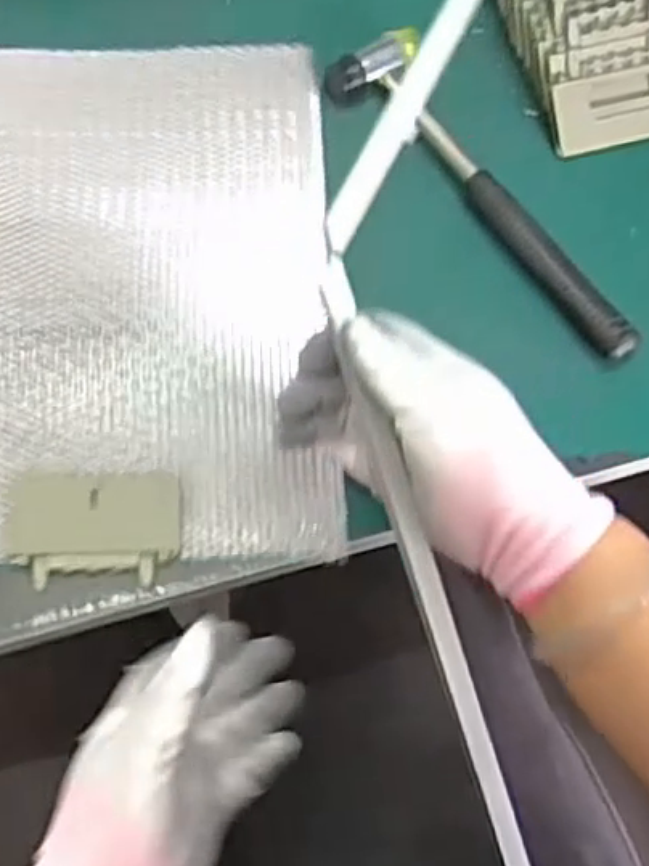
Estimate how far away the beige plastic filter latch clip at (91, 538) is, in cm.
49.8
